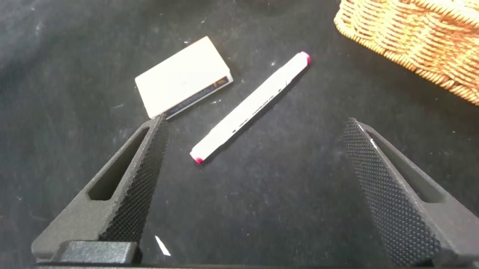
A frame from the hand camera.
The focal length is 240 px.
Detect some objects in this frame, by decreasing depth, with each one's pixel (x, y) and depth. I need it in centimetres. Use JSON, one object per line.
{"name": "white box", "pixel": [198, 70], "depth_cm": 25.7}
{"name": "white marker pen", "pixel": [278, 81], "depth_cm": 23.5}
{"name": "wicker basket", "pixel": [437, 40], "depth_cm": 18.3}

